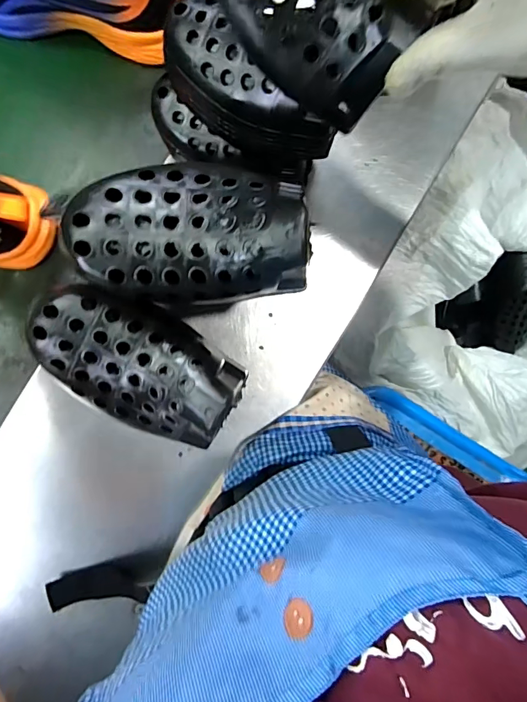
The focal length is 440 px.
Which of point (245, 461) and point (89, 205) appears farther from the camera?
point (245, 461)

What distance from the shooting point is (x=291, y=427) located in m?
0.432

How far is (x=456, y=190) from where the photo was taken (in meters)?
0.594

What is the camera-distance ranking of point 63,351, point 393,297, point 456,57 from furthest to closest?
point 393,297
point 63,351
point 456,57

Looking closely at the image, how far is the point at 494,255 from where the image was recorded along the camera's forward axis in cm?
54.3

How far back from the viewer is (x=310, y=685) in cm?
19.2

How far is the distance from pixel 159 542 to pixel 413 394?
43.2 cm

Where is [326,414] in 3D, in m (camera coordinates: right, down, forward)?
(0.064, 0.065, 0.449)

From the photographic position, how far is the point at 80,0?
0.378 metres

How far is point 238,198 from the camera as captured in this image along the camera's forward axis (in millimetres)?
252

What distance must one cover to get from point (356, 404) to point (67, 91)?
1.441 feet

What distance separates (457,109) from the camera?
453mm

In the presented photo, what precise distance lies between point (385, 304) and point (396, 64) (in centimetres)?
41.1

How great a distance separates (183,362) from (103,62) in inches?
14.23

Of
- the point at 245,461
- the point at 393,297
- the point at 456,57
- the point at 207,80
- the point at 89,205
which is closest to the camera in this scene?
the point at 456,57

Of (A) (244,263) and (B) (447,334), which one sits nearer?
(A) (244,263)

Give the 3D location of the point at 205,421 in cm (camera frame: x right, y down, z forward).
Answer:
(-3.5, 4.3, 26.8)

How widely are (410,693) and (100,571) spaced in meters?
0.343

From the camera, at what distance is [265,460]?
0.409 meters

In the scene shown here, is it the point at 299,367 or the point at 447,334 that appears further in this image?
the point at 447,334

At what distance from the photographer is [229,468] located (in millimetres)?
428

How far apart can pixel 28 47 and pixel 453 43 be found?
43.0 centimetres

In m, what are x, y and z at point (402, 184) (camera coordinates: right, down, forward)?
(0.144, -0.172, 0.455)
